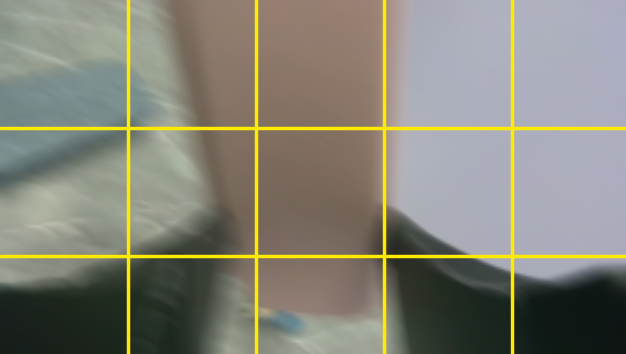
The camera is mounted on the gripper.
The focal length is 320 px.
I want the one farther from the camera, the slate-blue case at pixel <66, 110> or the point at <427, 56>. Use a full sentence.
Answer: Between the point at <427, 56> and the slate-blue case at pixel <66, 110>, the one that lies farther from the camera is the point at <427, 56>.
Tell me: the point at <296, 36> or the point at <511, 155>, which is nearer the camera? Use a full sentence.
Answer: In the depth comparison of the point at <296, 36> and the point at <511, 155>, the closer one is the point at <296, 36>.
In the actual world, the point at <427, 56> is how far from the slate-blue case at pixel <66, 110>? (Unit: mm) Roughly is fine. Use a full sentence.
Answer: The straight-line distance between the point at <427, 56> and the slate-blue case at pixel <66, 110> is 547 millimetres.
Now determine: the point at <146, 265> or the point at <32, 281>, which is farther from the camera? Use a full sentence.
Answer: As for the point at <146, 265> and the point at <32, 281>, the farther away is the point at <32, 281>.
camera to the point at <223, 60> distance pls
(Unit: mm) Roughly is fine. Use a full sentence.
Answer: The point at <223, 60> is at a depth of 108 millimetres.
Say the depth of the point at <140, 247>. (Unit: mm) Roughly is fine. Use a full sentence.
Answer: From the look of it, the point at <140, 247> is 313 millimetres from the camera.
